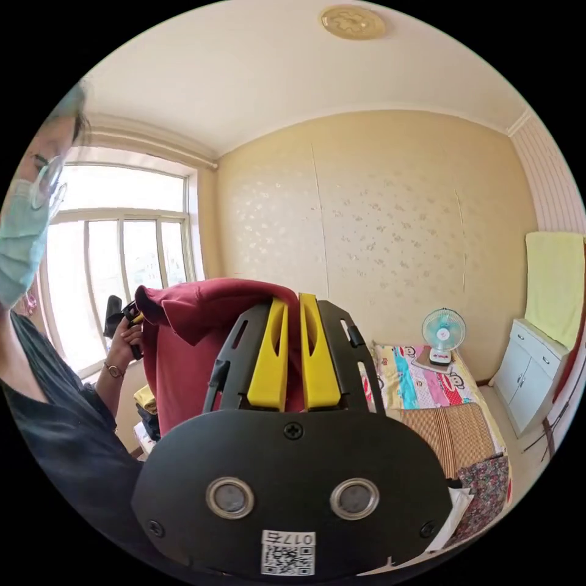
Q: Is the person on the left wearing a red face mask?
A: No, the face mask is light blue-green, not red.
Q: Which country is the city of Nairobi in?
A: Kenya.
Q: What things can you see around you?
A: I can see a person in a mask and glasses, a dark red cloth, a window, a bed, an electric fan and a white cabinet.
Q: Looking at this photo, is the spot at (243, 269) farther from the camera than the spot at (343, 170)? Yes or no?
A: yes
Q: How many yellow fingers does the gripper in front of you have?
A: Two yellow fingers.
